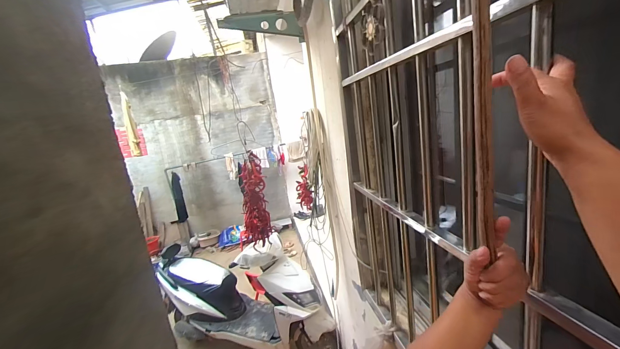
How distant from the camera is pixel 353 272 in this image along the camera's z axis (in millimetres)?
1340

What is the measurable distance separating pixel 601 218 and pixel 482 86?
0.551 ft

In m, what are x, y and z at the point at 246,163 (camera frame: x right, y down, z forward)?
(-0.353, -0.063, 1.478)

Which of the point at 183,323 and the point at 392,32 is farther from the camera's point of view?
the point at 183,323

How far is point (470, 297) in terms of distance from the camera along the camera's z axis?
1.295ft

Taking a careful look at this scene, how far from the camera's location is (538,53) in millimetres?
327

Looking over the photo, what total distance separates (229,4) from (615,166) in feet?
4.773

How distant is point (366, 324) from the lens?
122.7cm

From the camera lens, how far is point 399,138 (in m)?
0.704

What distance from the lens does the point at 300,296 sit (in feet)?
6.456

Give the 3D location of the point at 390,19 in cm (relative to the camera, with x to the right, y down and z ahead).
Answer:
(19.5, -37.4, 64.2)

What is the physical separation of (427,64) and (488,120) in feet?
0.945

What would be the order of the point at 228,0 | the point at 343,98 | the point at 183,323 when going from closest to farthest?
the point at 343,98 → the point at 228,0 → the point at 183,323

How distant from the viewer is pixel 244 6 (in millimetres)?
1352

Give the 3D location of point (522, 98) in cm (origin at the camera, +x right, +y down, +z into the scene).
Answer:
(21.9, -7.8, 27.4)

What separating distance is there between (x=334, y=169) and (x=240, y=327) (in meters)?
1.583

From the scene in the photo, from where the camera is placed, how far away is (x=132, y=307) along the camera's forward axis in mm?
1133

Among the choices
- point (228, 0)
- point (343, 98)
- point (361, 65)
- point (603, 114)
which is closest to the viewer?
point (603, 114)

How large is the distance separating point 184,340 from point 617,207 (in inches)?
109.52

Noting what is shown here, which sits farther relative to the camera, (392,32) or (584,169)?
(392,32)

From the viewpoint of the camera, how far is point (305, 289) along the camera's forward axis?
6.499 feet

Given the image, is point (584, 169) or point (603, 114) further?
point (603, 114)

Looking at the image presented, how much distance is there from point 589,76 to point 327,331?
1987 mm
